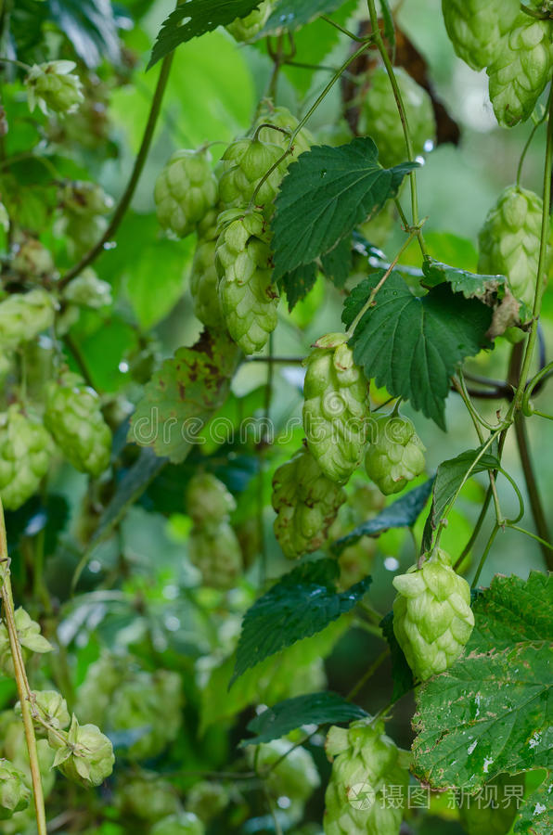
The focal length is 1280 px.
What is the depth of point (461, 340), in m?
0.349
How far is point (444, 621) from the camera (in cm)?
33.9
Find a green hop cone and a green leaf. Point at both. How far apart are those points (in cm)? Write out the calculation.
Green hop cone: pixel (335, 407), depth ≈ 34.9 cm
Green leaf: pixel (415, 339), depth ≈ 35.2 cm
Offset across the image ≈ 2.9 cm
Depth offset = 35.2 - 34.9 = 0.3 cm
Straight-line distance = √(offset across the image² + depth offset²) = √(2.9² + 0.3²) = 2.9 cm
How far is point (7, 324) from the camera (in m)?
0.460
